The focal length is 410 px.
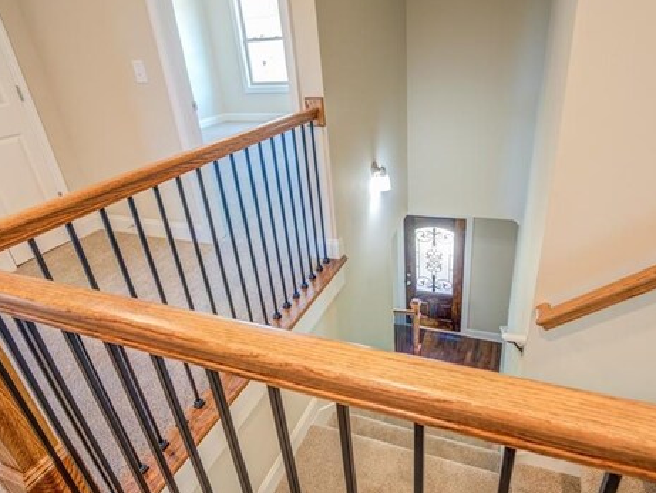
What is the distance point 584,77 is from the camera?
1324mm

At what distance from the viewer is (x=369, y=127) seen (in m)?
2.98

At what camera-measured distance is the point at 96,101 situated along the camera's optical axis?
2797 mm

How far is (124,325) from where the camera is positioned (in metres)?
0.64

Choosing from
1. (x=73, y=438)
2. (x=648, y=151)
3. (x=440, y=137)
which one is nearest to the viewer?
(x=648, y=151)

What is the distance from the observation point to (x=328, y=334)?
2.76 m

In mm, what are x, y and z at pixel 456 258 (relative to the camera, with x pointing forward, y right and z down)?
(5811, 1860, 174)

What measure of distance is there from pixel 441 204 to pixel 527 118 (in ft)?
3.78

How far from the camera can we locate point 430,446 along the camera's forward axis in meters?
2.48

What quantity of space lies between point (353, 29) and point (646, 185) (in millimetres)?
1878

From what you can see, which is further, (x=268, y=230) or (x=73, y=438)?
(x=268, y=230)

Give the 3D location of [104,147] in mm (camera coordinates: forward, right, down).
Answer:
(2921, -1495, -669)

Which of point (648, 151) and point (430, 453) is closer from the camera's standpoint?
point (648, 151)

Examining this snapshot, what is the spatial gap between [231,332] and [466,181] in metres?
3.82

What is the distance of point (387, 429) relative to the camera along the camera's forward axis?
8.94 feet

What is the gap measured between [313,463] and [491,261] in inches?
165

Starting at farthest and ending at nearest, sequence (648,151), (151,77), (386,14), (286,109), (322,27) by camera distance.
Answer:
(286,109) → (386,14) → (151,77) → (322,27) → (648,151)

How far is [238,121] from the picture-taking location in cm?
714

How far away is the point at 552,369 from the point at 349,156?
5.61ft

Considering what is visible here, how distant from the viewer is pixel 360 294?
3308mm

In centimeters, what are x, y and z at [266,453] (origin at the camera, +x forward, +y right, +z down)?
(207, -29, 102)

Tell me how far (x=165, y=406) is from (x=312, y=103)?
5.29 feet

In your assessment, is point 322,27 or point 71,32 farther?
point 71,32
